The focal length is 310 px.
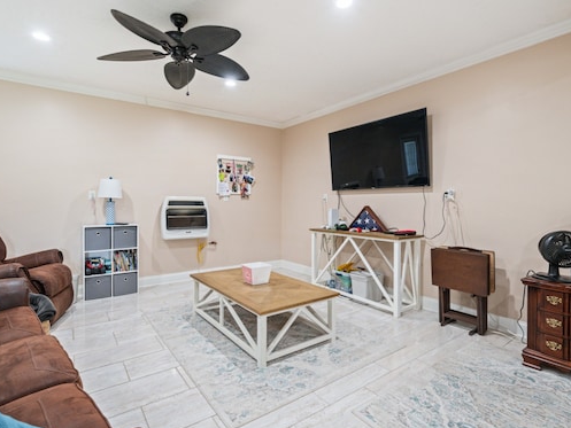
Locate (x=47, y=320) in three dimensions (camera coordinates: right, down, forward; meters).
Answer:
(-2.01, 0.90, 2.62)

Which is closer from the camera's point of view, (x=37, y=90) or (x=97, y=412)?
(x=97, y=412)

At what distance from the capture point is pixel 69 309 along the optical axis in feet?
10.9

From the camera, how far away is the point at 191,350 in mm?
2438

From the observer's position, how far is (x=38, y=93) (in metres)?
3.51

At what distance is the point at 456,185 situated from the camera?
3229 millimetres

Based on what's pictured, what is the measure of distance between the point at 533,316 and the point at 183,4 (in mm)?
3389

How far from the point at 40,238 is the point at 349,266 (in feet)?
12.2

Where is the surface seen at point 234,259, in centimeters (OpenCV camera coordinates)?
(-83, 75, 510)

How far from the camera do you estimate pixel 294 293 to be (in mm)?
2544

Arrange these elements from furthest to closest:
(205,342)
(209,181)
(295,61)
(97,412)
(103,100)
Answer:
(209,181) > (103,100) > (295,61) > (205,342) > (97,412)

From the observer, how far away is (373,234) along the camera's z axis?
3452 mm

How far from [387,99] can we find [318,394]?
3341 mm

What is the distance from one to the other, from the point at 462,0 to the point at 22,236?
4739mm

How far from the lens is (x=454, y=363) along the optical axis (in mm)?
2327

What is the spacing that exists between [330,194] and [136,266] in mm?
2842

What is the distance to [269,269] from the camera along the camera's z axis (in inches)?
110

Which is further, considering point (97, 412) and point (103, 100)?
point (103, 100)

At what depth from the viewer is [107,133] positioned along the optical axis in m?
3.94

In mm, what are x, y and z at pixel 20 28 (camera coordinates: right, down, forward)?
(-2160, -1516, 2470)

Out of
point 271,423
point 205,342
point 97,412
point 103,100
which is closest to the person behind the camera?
point 97,412

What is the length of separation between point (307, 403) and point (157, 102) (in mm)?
4026
